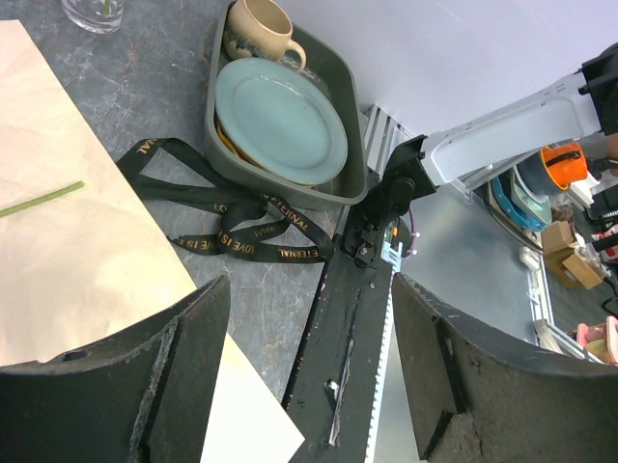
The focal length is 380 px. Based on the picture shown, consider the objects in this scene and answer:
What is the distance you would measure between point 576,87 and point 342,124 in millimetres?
325

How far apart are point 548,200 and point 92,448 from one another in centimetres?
102.4

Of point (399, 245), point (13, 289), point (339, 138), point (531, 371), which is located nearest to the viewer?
point (531, 371)

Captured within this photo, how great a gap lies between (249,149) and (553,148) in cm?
72.2

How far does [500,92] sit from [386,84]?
0.739 ft

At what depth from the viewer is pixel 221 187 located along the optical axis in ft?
1.604

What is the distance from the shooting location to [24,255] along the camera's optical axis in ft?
1.100

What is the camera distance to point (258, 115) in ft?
1.777

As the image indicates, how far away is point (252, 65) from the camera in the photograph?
0.561m

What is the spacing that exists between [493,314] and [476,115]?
41.3 centimetres

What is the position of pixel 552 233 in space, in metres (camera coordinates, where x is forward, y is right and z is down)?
(2.788, 1.774, 0.005)

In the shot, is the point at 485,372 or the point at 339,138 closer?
the point at 485,372

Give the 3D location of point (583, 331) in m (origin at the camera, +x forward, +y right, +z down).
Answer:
(2.362, 1.702, 0.620)

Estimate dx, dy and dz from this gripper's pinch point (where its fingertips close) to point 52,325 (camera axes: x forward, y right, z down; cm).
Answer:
(17.2, -22.3, 6.1)

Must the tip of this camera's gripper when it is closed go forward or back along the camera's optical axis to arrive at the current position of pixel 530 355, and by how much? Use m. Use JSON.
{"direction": "back", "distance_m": 0.078}

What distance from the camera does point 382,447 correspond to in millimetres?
457

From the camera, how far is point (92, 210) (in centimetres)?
38.6

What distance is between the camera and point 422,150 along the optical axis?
502 millimetres

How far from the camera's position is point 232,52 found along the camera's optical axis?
579 mm

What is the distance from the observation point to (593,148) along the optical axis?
1216 mm

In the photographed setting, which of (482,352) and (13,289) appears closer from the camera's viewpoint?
(482,352)

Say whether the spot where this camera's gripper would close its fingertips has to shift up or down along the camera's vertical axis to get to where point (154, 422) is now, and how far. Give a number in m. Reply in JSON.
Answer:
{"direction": "down", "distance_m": 0.020}

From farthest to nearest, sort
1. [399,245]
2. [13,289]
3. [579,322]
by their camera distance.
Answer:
[579,322], [399,245], [13,289]

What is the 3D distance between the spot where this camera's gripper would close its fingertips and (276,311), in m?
0.323

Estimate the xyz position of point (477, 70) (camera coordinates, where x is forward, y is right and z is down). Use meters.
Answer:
(0.726, 0.316, -0.315)

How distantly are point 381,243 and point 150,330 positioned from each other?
555 millimetres

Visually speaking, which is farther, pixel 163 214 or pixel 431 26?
pixel 431 26
